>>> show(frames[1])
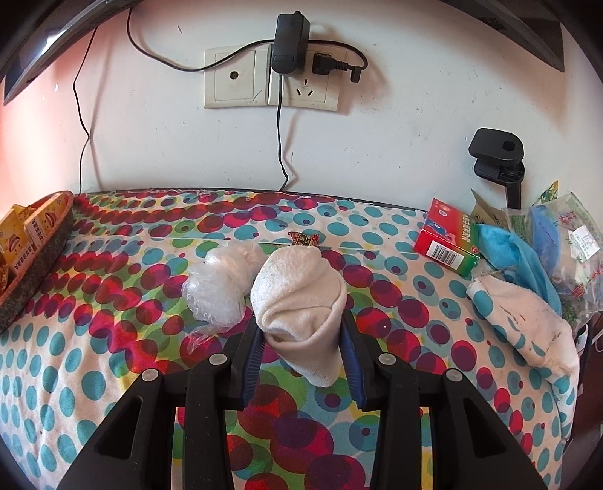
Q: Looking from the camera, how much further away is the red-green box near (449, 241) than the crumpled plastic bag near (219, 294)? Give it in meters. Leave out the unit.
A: 0.067
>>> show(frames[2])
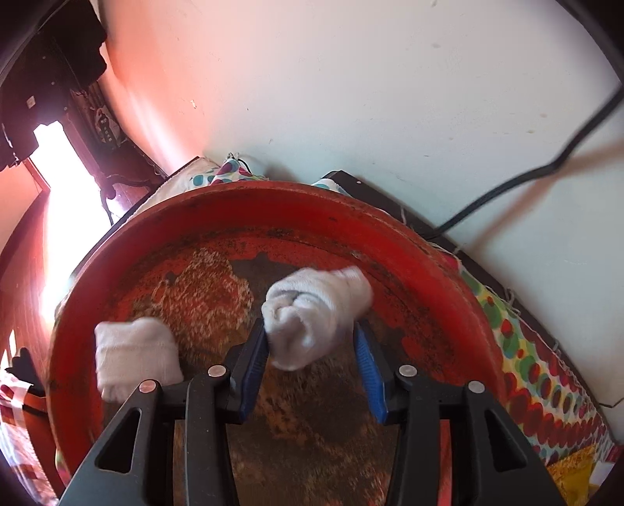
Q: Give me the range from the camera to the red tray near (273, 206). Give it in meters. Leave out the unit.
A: 0.174
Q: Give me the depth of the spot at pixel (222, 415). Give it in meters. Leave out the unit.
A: 0.060
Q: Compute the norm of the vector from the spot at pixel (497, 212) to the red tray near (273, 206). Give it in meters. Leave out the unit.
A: 0.175
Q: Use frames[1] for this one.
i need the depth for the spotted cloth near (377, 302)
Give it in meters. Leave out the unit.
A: 0.177
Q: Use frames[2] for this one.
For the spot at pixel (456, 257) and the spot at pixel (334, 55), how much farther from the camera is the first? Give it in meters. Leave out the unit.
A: 0.049
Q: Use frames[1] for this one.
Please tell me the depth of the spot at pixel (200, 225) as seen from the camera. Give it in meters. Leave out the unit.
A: 0.235
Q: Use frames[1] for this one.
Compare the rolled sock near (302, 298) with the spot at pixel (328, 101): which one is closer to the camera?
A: rolled sock near (302, 298)
